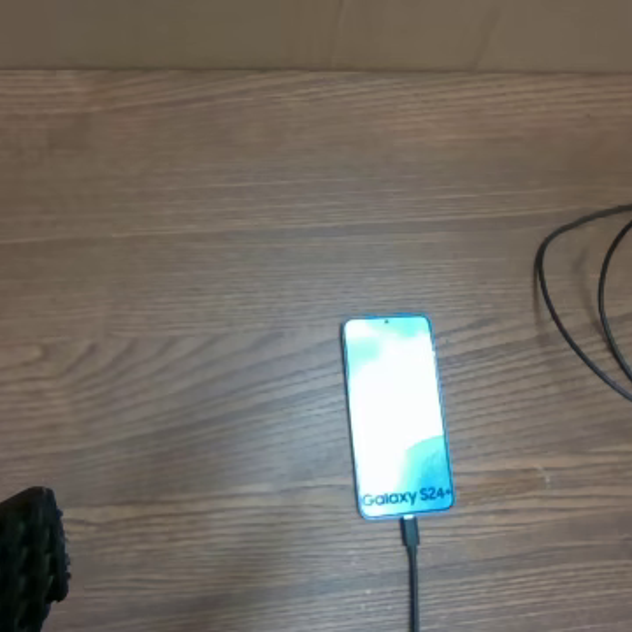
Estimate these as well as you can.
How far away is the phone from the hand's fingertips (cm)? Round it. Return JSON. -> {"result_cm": 36}
